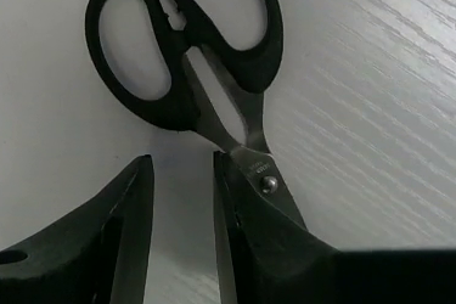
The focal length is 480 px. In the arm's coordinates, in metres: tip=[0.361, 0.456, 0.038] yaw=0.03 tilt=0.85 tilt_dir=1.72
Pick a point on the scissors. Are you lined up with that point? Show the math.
Scissors: at (247, 72)
Where the gripper would land if it went straight down: (186, 162)
Gap right in the picture: about 0.020 m
Gap up in the picture: about 0.028 m
Picture right, in the arm's axes = (cos(yaw), sin(yaw)) = (cos(0.03), sin(0.03)) = (1.000, 0.030)
Picture up, in the arm's axes = (-sin(yaw), cos(yaw)) = (-0.030, 1.000)
Move = gap right * picture right + gap up * picture up = 0.020 * (1.000, 0.030) + 0.028 * (-0.030, 1.000) = (0.019, 0.029) m
Target = tip + move = (0.361, 0.456) + (0.019, 0.029) = (0.380, 0.485) m
Length of the move = sqrt(0.019^2 + 0.029^2) = 0.035 m
Lined up (within 0.02 m)? 0.035 >= 0.02, so no
